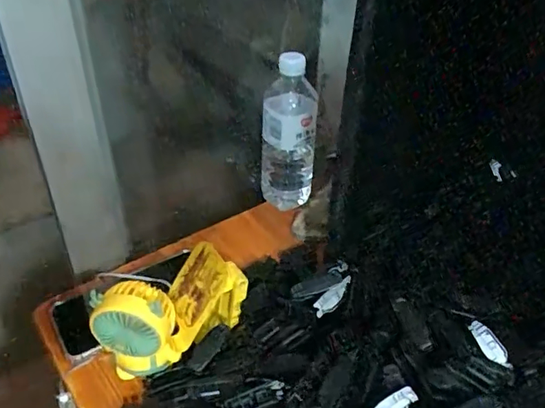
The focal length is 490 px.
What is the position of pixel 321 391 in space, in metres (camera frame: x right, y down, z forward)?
(0.040, 0.153, 0.402)

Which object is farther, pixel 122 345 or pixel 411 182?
pixel 411 182

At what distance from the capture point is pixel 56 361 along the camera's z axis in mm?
483

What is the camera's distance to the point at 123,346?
434mm

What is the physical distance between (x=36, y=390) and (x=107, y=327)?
894mm

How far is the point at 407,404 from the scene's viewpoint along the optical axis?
1.224ft

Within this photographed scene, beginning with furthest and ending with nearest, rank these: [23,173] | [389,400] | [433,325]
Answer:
[23,173], [433,325], [389,400]

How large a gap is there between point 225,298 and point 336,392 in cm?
14.3

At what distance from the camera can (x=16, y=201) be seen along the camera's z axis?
66.12 inches

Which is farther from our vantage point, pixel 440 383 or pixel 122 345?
pixel 122 345

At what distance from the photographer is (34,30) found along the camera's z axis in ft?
1.69

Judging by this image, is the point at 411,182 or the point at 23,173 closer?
the point at 411,182

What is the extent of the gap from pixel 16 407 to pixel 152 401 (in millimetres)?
848

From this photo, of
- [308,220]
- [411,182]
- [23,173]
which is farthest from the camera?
[23,173]

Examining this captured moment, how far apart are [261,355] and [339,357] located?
7.1 centimetres

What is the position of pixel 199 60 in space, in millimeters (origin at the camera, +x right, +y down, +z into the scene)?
(-91, -181, 611)

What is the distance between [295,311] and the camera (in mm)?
455

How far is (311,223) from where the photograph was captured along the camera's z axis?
640 mm

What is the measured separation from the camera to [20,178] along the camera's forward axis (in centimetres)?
169.1

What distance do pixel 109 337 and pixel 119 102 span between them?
0.39 metres

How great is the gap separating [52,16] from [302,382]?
16.13 inches

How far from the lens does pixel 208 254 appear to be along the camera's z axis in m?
0.46

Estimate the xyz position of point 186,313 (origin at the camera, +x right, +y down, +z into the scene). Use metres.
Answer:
(-0.079, 0.101, 0.455)
